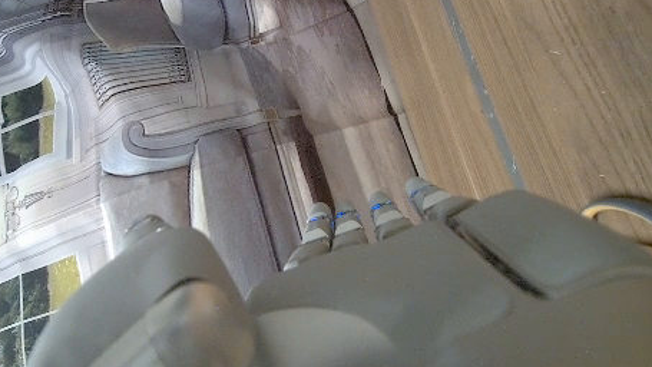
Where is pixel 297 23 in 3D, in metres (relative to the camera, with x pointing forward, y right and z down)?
(0.644, -0.062, -0.303)

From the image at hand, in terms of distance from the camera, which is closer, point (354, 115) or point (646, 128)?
point (646, 128)

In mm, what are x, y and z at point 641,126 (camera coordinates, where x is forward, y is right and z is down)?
(196, 171, -29)

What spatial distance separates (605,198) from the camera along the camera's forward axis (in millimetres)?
235

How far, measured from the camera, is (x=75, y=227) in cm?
50.0

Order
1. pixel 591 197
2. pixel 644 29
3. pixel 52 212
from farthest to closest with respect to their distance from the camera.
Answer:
pixel 52 212 > pixel 591 197 > pixel 644 29

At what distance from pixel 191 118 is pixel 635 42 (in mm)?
521

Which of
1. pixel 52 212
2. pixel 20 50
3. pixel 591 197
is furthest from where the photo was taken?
pixel 20 50

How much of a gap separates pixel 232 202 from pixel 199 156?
0.092m

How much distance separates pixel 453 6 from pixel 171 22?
564 mm

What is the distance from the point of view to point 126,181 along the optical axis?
49.9 cm

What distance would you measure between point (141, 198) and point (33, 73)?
0.385m

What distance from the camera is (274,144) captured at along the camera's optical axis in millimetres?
532

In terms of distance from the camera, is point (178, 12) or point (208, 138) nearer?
point (208, 138)

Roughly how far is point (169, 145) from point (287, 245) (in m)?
0.250

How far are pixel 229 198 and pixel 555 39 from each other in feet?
1.390

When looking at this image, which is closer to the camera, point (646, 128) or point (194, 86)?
point (646, 128)

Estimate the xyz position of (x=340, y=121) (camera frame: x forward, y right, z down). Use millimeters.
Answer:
(580, 23, -105)

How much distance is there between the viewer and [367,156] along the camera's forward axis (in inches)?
22.39

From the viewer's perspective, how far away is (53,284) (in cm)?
49.6

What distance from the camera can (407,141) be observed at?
0.591 metres

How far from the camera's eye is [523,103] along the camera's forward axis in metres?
0.284

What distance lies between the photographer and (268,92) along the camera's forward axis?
0.586m
